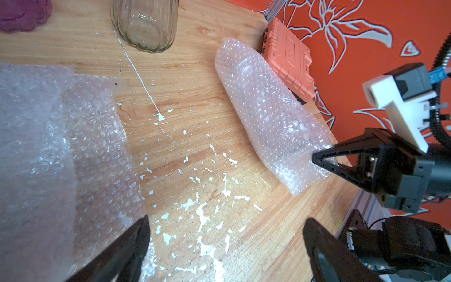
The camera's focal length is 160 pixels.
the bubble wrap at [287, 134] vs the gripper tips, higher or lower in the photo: higher
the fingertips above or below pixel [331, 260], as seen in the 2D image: above
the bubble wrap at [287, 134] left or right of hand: right
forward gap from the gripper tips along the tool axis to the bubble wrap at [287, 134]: 17 cm
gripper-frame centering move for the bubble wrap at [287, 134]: 10 cm to the right and 3 cm down
